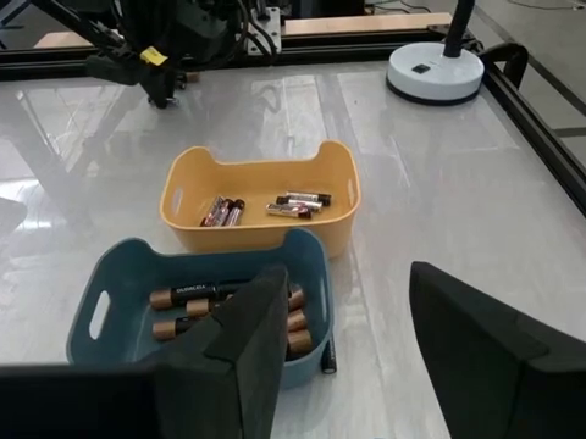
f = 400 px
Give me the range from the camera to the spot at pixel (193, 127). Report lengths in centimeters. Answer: 49.8 cm.
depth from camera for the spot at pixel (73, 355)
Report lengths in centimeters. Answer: 23.0 cm.
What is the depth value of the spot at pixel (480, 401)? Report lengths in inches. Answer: 2.7 in.
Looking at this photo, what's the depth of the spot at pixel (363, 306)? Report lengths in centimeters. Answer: 30.6 cm.
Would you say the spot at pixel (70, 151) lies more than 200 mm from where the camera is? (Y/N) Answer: Y.
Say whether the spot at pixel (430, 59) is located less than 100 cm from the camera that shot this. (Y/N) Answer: Y.
